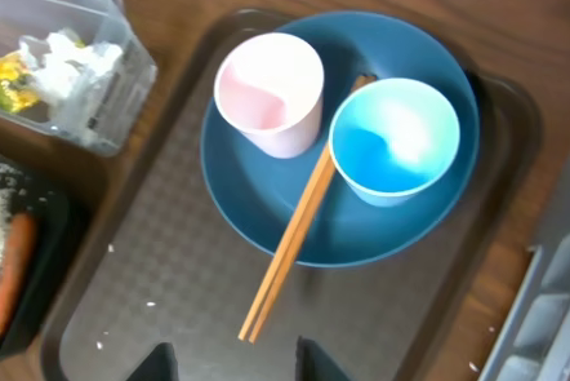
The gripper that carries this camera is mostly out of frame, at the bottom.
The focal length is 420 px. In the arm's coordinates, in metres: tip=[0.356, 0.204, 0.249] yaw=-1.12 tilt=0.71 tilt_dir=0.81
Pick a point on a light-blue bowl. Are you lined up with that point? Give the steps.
Light-blue bowl: at (393, 128)
Where the gripper would land if lowered straight down: (322, 338)
Gap right in the image ~ 0.060 m
Gap up in the image ~ 0.150 m
Image right, in the arm's axes = (cos(yaw), sin(yaw)) = (cos(-1.12), sin(-1.12)) = (0.436, -0.900)
Image up, in the arm's axes = (-sin(yaw), cos(yaw)) = (0.900, 0.436)
Move = gap right * image right + gap up * image up = 0.060 * (0.436, -0.900) + 0.150 * (0.900, 0.436) = (0.161, 0.011) m
Goal = tip + move = (0.356, 0.204) + (0.161, 0.011) = (0.517, 0.215) m
Length of the move = sqrt(0.161**2 + 0.011**2) = 0.161 m
Lined up (within 0.02 m)? 0.161 >= 0.02, so no
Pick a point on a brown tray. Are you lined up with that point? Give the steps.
Brown tray: at (374, 309)
Where the gripper would land if lowered straight down: (322, 338)
Gap right in the image ~ 0.040 m
Gap up in the image ~ 0.023 m
Image right, in the arm's axes = (cos(yaw), sin(yaw)) = (cos(-1.12), sin(-1.12)) = (0.436, -0.900)
Image up, in the arm's axes = (-sin(yaw), cos(yaw)) = (0.900, 0.436)
Move = gap right * image right + gap up * image up = 0.040 * (0.436, -0.900) + 0.023 * (0.900, 0.436) = (0.038, -0.026) m
Goal = tip + move = (0.356, 0.204) + (0.038, -0.026) = (0.394, 0.178) m
Length of the move = sqrt(0.038**2 + (-0.026)**2) = 0.046 m
Lined up (within 0.02 m)? 0.046 >= 0.02, so no
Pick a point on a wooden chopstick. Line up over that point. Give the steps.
Wooden chopstick: at (314, 194)
Where the gripper would land if lowered straight down: (322, 338)
Gap right in the image ~ 0.001 m
Gap up in the image ~ 0.106 m
Image right, in the arm's axes = (cos(yaw), sin(yaw)) = (cos(-1.12), sin(-1.12)) = (0.436, -0.900)
Image up, in the arm's axes = (-sin(yaw), cos(yaw)) = (0.900, 0.436)
Move = gap right * image right + gap up * image up = 0.001 * (0.436, -0.900) + 0.106 * (0.900, 0.436) = (0.096, 0.045) m
Goal = tip + move = (0.356, 0.204) + (0.096, 0.045) = (0.452, 0.249) m
Length of the move = sqrt(0.096**2 + 0.045**2) = 0.106 m
Lined up to begin with (within 0.02 m)? 0.106 >= 0.02, so no
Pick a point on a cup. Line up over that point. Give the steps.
Cup: at (271, 72)
Where the gripper would land if lowered straight down: (322, 338)
Gap right in the image ~ -0.023 m
Gap up in the image ~ 0.190 m
Image right, in the arm's axes = (cos(yaw), sin(yaw)) = (cos(-1.12), sin(-1.12)) = (0.436, -0.900)
Image up, in the arm's axes = (-sin(yaw), cos(yaw)) = (0.900, 0.436)
Move = gap right * image right + gap up * image up = -0.023 * (0.436, -0.900) + 0.190 * (0.900, 0.436) = (0.161, 0.104) m
Goal = tip + move = (0.356, 0.204) + (0.161, 0.104) = (0.517, 0.308) m
Length of the move = sqrt(0.161**2 + 0.104**2) = 0.192 m
Lined up to begin with (within 0.02 m)? 0.192 >= 0.02, so no
